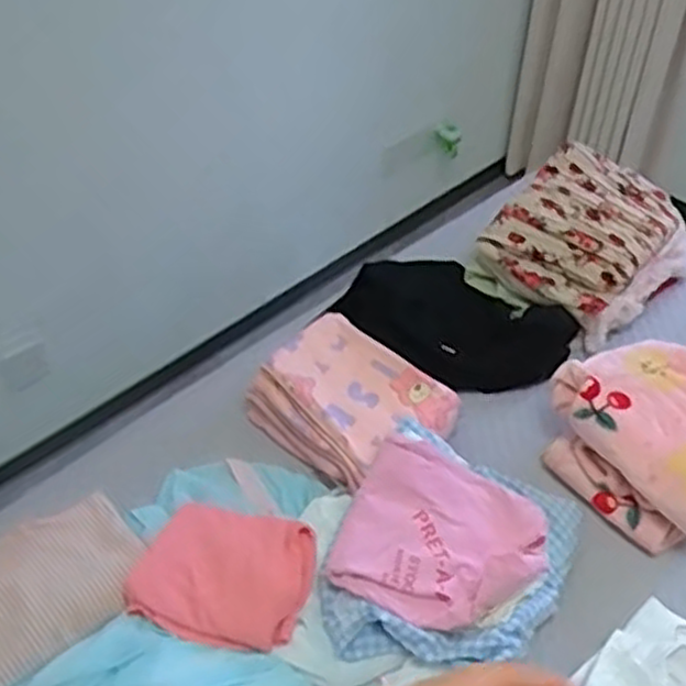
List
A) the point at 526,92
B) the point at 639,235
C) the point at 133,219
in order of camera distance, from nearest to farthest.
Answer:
the point at 639,235, the point at 133,219, the point at 526,92

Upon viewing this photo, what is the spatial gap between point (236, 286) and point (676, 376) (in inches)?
39.36

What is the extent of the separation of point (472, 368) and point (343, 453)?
293 mm

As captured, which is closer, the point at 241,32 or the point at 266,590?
the point at 266,590

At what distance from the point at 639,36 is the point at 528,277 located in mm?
1064

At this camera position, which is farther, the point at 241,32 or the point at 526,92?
the point at 526,92

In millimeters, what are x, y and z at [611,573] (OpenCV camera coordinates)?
(347, 298, 1063)

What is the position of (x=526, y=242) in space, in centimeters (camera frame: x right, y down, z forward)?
(29.6, -16.3, 133.0)

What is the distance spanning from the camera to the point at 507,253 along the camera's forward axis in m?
1.334

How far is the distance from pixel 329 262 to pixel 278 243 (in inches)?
9.51

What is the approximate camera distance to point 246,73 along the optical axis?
1312 mm

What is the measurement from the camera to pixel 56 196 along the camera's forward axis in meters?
1.220

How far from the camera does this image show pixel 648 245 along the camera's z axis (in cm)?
129.6

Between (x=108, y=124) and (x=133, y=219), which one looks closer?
(x=108, y=124)

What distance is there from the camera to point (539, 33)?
220.0cm

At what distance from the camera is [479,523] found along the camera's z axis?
1.008m

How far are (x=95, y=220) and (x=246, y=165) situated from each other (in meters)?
0.316

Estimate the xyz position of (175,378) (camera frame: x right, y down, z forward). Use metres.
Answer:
(-0.370, 0.079, 1.864)

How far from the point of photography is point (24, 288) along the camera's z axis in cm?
135.6

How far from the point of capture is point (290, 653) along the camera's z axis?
953 mm

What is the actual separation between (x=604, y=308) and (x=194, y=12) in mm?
731

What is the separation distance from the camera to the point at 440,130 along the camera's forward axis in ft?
6.826

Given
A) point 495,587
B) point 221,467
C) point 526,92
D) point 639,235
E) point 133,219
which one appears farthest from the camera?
point 526,92
